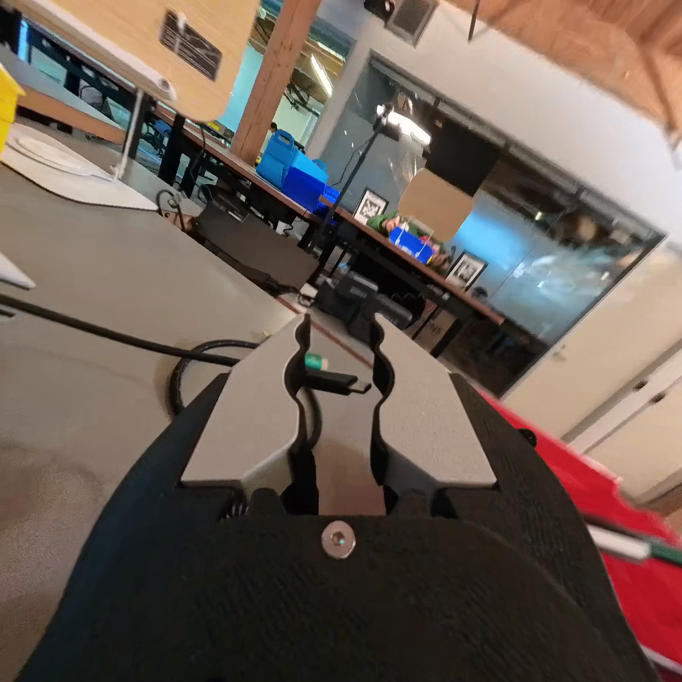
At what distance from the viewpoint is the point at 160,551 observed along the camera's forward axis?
5.2cm

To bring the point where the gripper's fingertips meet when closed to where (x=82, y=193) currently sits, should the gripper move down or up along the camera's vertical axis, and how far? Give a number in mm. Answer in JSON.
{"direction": "up", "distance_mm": 174}

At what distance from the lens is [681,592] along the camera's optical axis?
210mm

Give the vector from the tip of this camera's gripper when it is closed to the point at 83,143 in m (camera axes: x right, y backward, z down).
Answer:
(-0.487, -0.388, -0.360)

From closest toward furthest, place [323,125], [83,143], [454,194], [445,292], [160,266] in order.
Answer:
[160,266]
[83,143]
[454,194]
[445,292]
[323,125]

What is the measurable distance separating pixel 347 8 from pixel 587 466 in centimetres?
472.9

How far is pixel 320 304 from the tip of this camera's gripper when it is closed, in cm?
36.7

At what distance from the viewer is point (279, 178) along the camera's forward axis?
6.353 feet

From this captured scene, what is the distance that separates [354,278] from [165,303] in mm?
287

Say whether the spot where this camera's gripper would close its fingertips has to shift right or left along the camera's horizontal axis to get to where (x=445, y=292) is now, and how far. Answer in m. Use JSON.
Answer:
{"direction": "right", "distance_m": 0.616}

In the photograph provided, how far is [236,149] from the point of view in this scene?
2.529 m

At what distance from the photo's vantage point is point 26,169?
1.105 ft

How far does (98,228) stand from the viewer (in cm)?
32.5

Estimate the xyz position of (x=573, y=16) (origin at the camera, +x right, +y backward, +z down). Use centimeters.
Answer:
(213.8, -263.6, -299.2)

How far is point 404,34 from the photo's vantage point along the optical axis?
3056mm

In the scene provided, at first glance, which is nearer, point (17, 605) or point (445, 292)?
point (17, 605)

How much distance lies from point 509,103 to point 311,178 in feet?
9.107

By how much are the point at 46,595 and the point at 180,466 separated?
99mm

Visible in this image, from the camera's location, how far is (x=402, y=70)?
3.162 meters

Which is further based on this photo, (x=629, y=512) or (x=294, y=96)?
(x=294, y=96)

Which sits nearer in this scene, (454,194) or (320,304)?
(320,304)

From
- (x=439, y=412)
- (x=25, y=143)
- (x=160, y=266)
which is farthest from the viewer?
(x=25, y=143)

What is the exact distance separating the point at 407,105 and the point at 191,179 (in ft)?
9.093

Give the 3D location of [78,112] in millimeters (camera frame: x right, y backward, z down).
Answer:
(-495, -539, -430)

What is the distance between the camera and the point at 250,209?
2.538 metres

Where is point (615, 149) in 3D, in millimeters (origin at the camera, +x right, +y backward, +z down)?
(2748, -2862, -1920)

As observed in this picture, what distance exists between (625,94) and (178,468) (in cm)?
443.5
